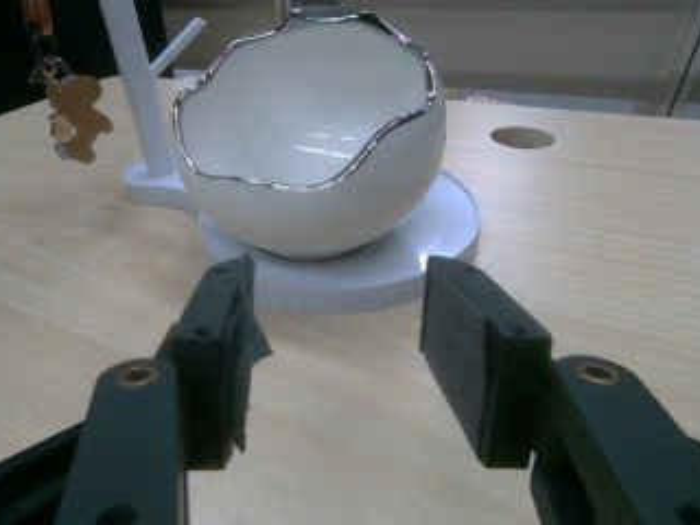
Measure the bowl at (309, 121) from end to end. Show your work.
Real span ~ 12.2 cm
Edges: (191, 197), (435, 75)
Span in pixels = sqrt((435 - 191)**2 + (197 - 75)**2) = 273 px
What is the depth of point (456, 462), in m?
0.165
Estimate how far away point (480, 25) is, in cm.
141.2
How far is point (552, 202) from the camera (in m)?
0.308
